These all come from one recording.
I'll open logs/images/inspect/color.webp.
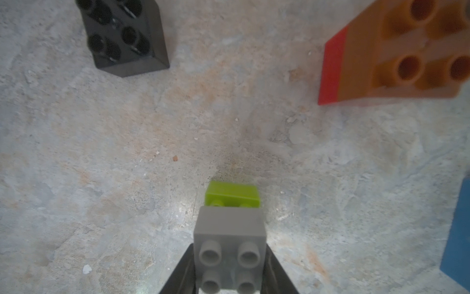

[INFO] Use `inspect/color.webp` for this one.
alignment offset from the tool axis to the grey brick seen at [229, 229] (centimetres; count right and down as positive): 0.0, -2.6
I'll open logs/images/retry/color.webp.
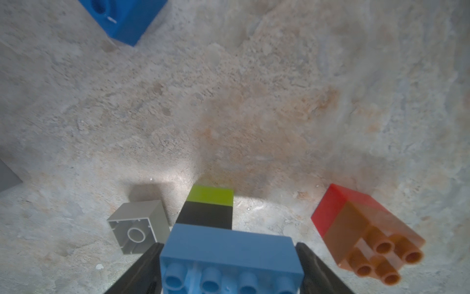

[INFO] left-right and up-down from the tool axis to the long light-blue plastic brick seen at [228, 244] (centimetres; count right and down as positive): 0.0, -2.1
